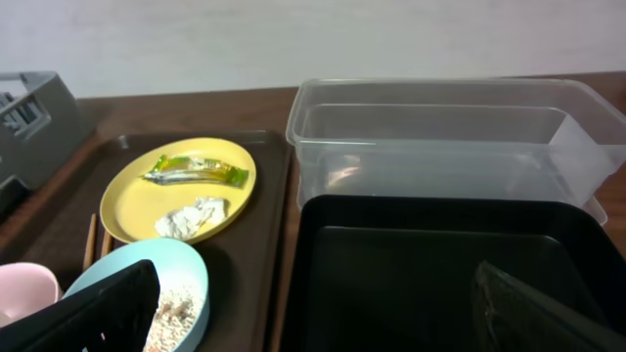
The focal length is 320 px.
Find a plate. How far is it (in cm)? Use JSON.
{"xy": [138, 200], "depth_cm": 38.8}
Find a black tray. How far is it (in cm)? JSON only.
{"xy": [392, 252], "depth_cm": 31.7}
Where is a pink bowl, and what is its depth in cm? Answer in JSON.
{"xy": [29, 291], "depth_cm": 28.4}
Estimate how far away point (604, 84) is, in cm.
53.1
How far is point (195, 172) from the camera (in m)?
0.397
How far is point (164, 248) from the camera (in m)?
0.291
